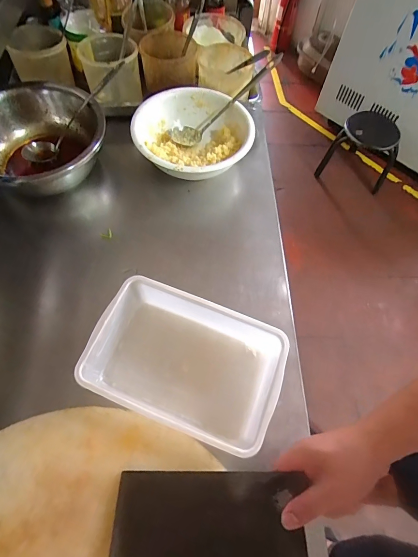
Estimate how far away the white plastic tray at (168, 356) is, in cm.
46.3
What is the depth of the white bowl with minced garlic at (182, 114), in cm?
69.1
